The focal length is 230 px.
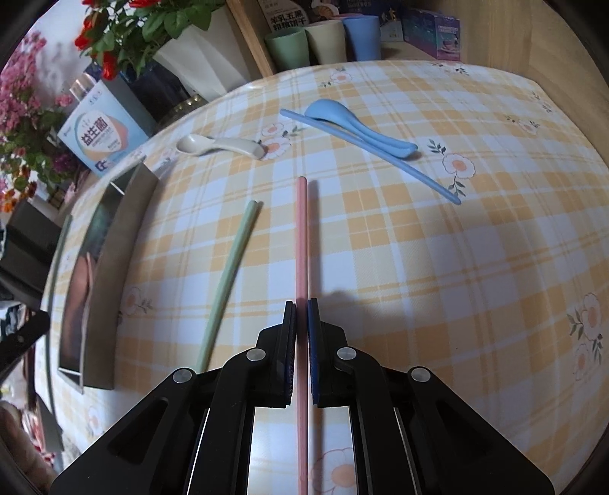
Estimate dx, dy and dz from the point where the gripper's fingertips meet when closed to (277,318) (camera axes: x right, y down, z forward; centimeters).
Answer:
(-1.5, 0.3, 1.0)

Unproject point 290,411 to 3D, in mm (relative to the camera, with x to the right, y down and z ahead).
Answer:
(-6, 89, 111)

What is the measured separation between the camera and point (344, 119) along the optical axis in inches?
7.78

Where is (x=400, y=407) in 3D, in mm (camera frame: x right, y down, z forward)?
(33, 51, 60)

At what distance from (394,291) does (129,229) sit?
0.269 meters

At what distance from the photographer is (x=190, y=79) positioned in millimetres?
302

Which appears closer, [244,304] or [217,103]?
[244,304]

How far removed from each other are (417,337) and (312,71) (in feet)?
1.253

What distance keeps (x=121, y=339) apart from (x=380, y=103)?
14.57 inches

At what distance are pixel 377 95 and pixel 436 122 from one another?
3.39 inches

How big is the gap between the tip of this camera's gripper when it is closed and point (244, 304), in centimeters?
4.4

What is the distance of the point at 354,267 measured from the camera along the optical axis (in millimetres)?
141

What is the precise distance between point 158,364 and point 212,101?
1.446 feet

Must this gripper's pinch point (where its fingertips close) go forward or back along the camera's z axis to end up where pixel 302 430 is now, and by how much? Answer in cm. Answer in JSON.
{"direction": "back", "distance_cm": 2.7}

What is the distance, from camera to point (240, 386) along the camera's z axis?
2.40 inches

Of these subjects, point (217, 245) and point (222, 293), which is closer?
point (222, 293)

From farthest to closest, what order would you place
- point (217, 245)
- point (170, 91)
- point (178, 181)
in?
point (170, 91) → point (178, 181) → point (217, 245)

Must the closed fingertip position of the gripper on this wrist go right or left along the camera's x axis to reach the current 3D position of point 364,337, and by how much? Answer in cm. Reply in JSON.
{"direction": "right", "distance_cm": 3.4}

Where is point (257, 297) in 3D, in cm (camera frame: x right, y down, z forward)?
(-2.8, 2.9, 15.0)

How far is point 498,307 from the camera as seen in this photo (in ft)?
0.331

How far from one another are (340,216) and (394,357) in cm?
9.8

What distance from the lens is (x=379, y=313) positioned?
12.4 cm

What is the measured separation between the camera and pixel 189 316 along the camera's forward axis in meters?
0.158

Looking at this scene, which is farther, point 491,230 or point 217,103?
point 217,103

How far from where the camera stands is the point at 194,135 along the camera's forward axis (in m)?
0.263

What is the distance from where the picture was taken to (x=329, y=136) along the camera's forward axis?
0.207m

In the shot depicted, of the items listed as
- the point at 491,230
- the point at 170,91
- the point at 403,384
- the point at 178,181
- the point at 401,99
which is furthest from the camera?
the point at 170,91
